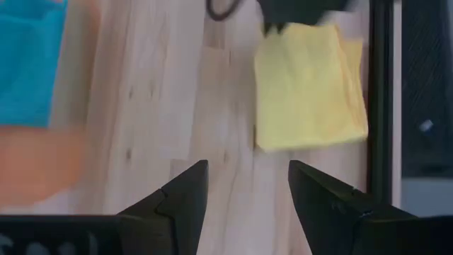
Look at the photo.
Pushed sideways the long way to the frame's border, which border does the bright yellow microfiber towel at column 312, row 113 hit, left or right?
left
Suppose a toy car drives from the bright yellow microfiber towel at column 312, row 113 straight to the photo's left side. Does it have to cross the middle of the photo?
yes
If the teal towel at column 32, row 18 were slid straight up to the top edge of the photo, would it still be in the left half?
yes
